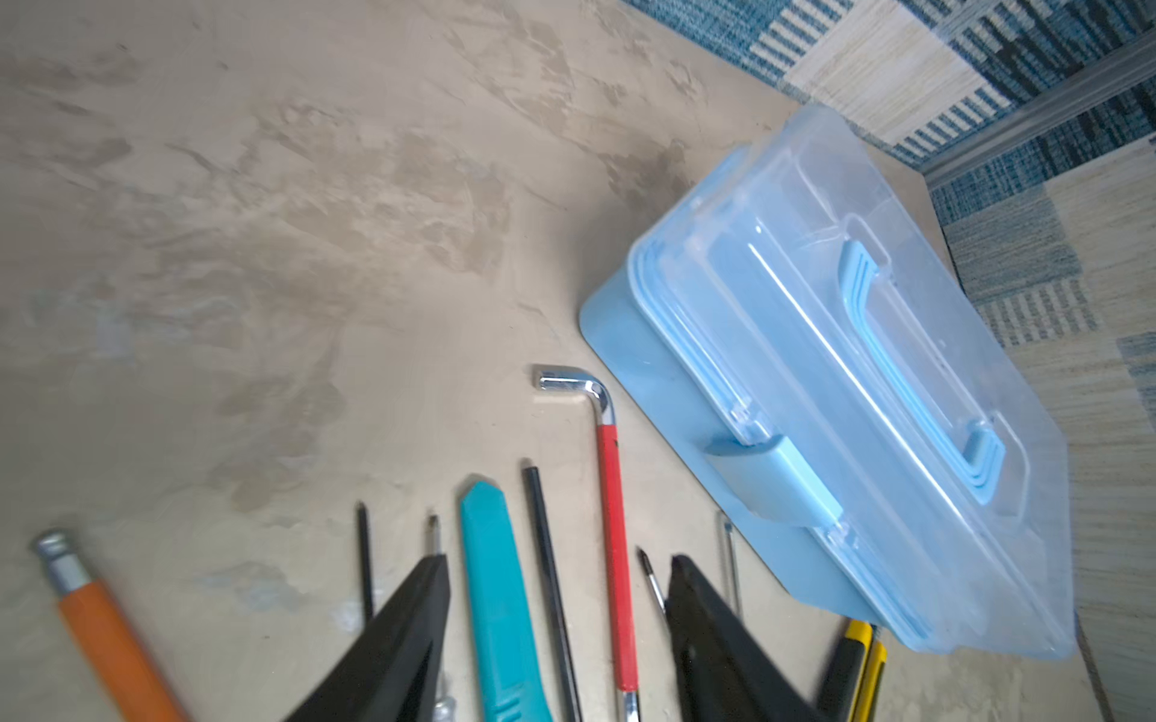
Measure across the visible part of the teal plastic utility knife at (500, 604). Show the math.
True size: about 2.6 cm
Edge pixels: (470, 610), (526, 599)
Size in pixels = sqrt((526 - 470)^2 + (610 - 599)^2) = 57 px
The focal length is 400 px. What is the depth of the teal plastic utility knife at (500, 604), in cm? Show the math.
Distance = focal length * true size / size in pixels = 400 * 2.6 / 57 = 18.2 cm
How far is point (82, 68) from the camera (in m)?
0.18
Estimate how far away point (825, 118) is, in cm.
21.4
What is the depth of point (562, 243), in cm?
27.7
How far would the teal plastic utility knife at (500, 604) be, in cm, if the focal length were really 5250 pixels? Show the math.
Distance = focal length * true size / size in pixels = 5250 * 2.6 / 57 = 239.5 cm
